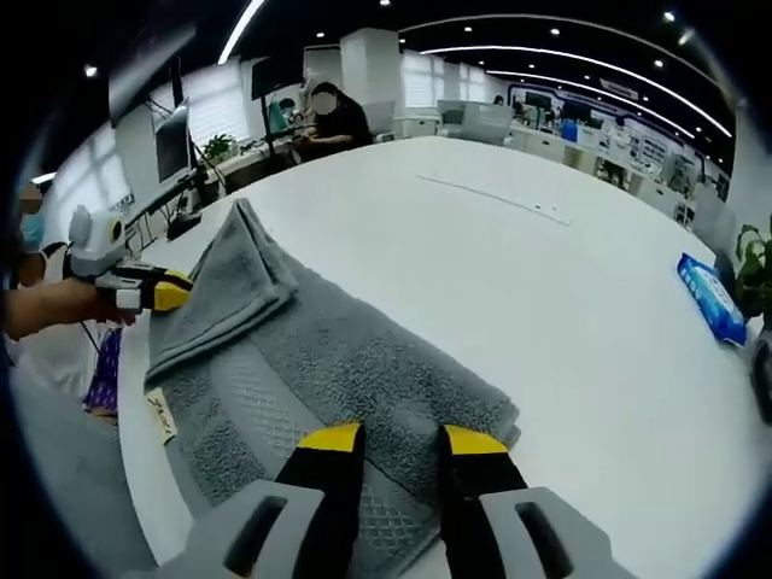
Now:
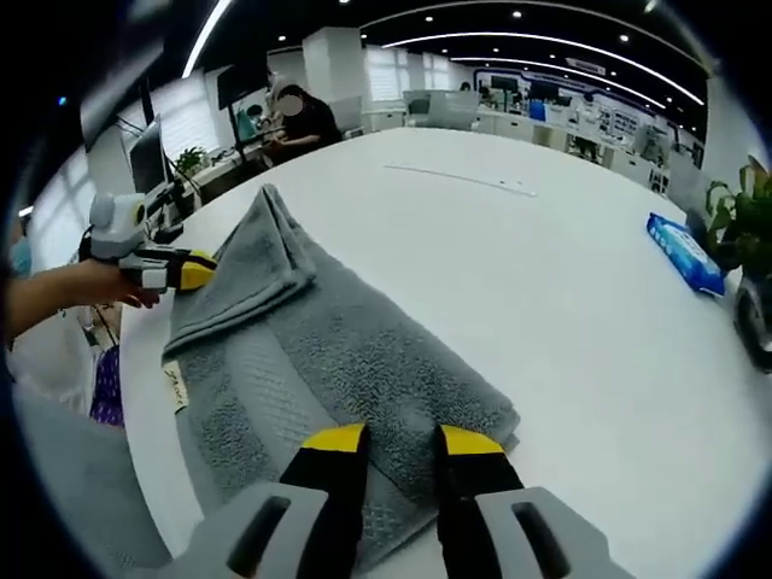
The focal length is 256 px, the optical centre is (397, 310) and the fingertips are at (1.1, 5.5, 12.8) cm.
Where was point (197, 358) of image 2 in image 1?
[181, 382]
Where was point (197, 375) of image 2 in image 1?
[183, 401]
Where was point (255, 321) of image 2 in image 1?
[237, 340]
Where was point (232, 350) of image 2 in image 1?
[216, 372]
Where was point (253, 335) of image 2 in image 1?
[237, 355]
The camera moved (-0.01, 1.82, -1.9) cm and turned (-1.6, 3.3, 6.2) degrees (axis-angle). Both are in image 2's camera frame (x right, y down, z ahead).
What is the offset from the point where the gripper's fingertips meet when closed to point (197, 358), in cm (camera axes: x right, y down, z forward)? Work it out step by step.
In image 1: (181, 382)
Lens distortion: too large to triangulate
Depth ≈ 14.6 cm
Right of the camera ≈ -15.0 cm
Down from the camera ≈ 3.5 cm
Offset = (right, down, depth) - fingertips = (-15.0, 3.5, 14.6) - (1.1, 5.5, 12.8) = (-16.1, -2.0, 1.8) cm
Would the fingertips close on that exact spot? no
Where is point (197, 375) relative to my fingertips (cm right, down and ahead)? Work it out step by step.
In image 1: (183, 401)
Lens distortion: too large to triangulate
Depth ≈ 13.6 cm
Right of the camera ≈ -14.3 cm
Down from the camera ≈ 4.6 cm
Offset = (right, down, depth) - fingertips = (-14.3, 4.6, 13.6) - (1.1, 5.5, 12.8) = (-15.4, -0.9, 0.8) cm
Would the fingertips close on that exact spot? no
